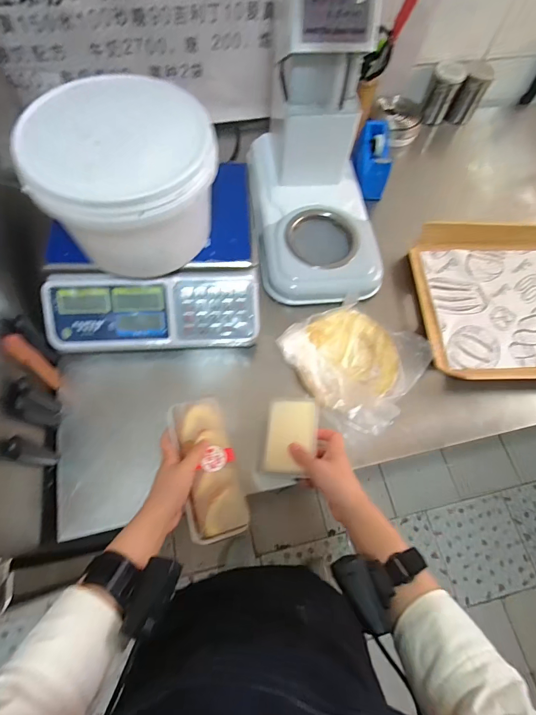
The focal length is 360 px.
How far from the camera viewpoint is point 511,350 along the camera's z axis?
25.79 inches

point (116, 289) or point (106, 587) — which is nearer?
point (106, 587)

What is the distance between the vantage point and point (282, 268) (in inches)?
26.25

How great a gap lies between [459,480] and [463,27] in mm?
1292

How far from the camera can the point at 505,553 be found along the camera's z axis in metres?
1.23

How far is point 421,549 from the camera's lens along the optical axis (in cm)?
122.4

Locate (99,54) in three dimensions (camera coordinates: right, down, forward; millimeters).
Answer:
(-312, -558, 670)

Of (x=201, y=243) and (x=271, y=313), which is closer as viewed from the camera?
(x=201, y=243)

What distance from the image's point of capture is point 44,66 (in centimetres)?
66.8

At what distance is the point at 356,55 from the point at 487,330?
0.51 meters

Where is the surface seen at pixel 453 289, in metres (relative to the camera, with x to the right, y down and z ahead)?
(0.358, -0.130, 0.700)

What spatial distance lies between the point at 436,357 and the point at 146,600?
54.3 cm

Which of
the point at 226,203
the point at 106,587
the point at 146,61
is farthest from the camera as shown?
the point at 146,61

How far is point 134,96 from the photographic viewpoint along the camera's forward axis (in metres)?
0.47

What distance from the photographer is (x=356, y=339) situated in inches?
25.04

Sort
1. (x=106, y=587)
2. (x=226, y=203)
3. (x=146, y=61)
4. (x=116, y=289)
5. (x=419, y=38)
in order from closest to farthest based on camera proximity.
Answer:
(x=106, y=587)
(x=116, y=289)
(x=226, y=203)
(x=146, y=61)
(x=419, y=38)

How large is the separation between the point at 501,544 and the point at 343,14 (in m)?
1.50

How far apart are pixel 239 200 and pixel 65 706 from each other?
25.67 inches

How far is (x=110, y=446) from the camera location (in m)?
0.57

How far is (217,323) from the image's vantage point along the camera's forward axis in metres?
0.59

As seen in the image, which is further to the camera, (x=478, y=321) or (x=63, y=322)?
(x=478, y=321)

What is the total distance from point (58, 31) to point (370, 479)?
137.5 cm

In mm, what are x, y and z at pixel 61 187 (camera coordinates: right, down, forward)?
(-233, -191, 409)
